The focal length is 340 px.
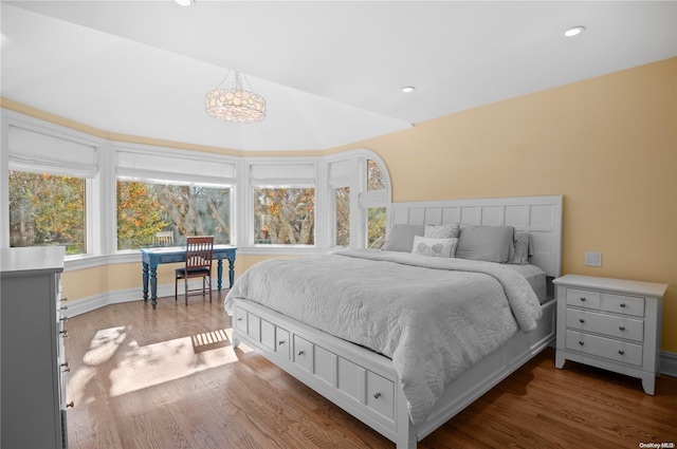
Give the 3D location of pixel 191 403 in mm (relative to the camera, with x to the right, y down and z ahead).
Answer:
(-945, 1153, 2184)

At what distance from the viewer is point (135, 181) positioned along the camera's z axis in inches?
192

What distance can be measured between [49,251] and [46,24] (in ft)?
7.85

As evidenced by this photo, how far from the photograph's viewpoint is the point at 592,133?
292 cm

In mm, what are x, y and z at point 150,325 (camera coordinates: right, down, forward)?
(-2054, 1111, 3705)

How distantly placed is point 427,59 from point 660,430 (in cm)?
277

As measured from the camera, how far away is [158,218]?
5.12m

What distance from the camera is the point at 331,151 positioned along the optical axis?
552cm

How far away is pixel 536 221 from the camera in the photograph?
3248mm

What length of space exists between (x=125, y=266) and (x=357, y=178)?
11.6ft

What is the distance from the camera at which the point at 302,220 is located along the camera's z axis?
5.85m

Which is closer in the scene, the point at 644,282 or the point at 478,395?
the point at 478,395

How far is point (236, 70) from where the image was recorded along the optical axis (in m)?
2.78

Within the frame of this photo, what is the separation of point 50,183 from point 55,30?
5.97ft

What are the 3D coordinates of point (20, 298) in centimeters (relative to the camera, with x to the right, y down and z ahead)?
(-110, 26, 118)

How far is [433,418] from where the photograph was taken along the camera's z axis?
1.76 metres

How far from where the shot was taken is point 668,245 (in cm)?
257

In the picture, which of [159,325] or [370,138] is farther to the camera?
[370,138]

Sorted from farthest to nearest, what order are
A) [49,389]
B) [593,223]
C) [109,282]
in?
[109,282] > [593,223] > [49,389]

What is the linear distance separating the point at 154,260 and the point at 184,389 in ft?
8.44

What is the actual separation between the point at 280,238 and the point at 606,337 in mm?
4583

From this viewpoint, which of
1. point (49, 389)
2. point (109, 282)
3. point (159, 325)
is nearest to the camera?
point (49, 389)

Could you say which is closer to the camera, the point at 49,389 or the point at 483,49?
the point at 49,389
